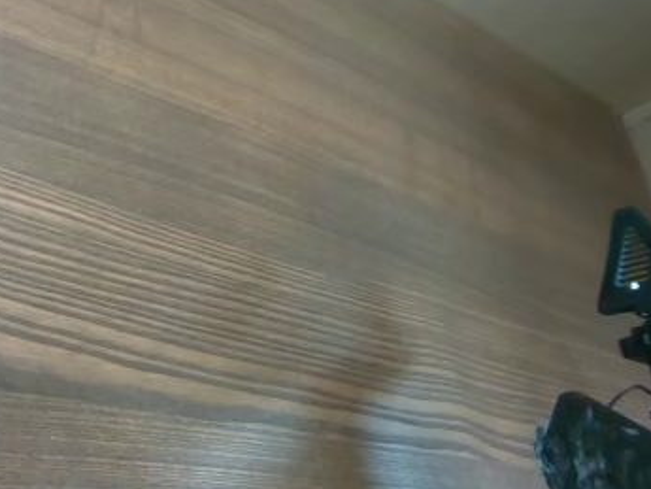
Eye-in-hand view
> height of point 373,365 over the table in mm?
0
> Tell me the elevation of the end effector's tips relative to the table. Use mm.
322
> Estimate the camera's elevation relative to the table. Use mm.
407
